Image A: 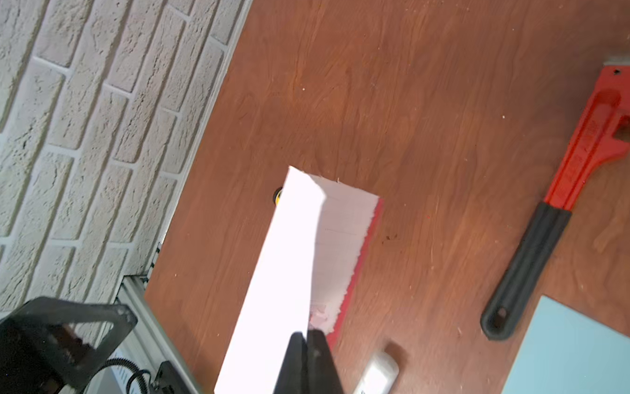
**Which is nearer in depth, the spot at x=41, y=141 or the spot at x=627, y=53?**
The spot at x=627, y=53.

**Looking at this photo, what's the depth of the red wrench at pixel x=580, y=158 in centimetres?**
24.4 centimeters.

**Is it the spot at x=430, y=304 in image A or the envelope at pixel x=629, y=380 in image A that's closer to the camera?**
The envelope at pixel x=629, y=380 in image A.

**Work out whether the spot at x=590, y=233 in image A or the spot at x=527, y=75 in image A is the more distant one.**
The spot at x=527, y=75 in image A.

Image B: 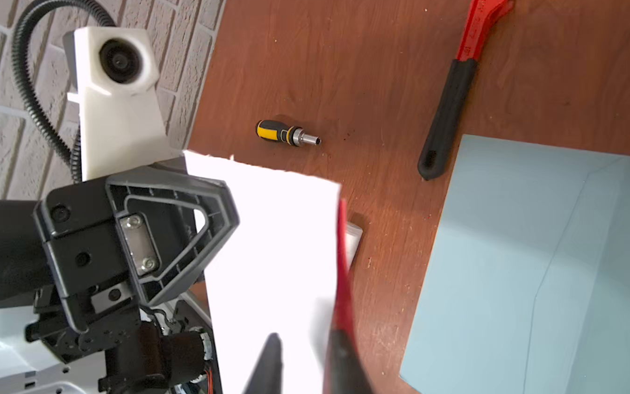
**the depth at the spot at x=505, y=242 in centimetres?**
26.7 centimeters.

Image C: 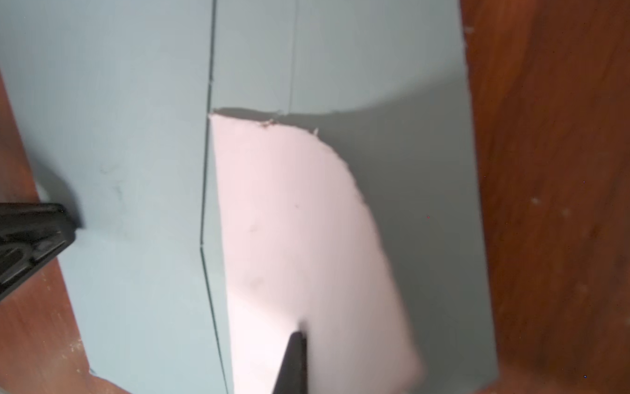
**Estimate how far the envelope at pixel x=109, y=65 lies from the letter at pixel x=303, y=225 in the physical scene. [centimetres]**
7.1 centimeters.

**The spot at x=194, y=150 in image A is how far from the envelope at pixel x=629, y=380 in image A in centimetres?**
66.9 centimeters.

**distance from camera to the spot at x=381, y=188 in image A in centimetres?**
35.0 centimeters.

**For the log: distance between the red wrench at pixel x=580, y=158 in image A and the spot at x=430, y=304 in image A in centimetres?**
16.5 centimeters.

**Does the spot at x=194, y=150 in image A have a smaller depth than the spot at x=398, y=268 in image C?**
No.

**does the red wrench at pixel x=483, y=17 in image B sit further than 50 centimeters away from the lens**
No.

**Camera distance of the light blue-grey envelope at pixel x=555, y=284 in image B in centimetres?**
24.4 centimeters.

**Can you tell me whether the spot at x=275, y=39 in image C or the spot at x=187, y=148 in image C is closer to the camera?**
The spot at x=275, y=39 in image C.

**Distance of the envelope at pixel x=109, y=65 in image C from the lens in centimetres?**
8.7 centimeters.

